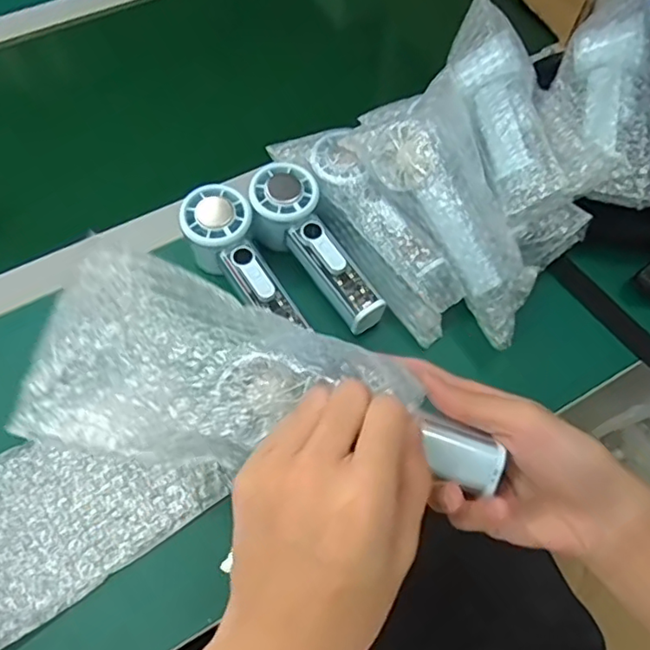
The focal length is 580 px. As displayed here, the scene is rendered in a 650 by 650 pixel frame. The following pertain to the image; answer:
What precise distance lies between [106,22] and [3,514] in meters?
0.596

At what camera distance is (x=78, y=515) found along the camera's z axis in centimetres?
40.9

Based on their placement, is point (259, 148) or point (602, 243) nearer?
point (602, 243)

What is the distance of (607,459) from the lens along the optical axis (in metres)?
0.293

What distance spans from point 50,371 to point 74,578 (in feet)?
0.544

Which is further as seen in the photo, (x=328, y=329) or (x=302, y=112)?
(x=302, y=112)

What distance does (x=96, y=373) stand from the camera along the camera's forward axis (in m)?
0.313

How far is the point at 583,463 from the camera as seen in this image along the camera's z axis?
28.8 cm

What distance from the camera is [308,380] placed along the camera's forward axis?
0.944 ft

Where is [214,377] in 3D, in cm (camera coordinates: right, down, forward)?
(-5.6, 2.7, 29.5)

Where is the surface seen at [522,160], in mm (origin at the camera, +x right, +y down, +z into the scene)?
(157, -131, 461)

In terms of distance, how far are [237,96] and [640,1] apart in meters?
0.506

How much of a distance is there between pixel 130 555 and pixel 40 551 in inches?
2.41

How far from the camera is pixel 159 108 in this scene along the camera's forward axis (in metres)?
0.791

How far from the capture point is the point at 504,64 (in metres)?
0.490

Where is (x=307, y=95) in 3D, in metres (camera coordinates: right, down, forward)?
(-0.026, -0.331, 0.836)

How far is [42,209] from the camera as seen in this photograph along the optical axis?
775 mm

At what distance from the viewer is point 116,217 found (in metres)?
0.828

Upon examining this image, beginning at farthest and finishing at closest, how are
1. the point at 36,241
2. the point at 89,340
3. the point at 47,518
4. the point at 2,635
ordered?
the point at 36,241, the point at 47,518, the point at 2,635, the point at 89,340

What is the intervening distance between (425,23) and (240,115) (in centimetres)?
29.5

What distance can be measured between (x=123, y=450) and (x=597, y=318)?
39.6 centimetres

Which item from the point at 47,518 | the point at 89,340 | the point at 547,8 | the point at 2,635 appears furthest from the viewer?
the point at 547,8

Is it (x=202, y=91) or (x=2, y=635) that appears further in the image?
(x=202, y=91)
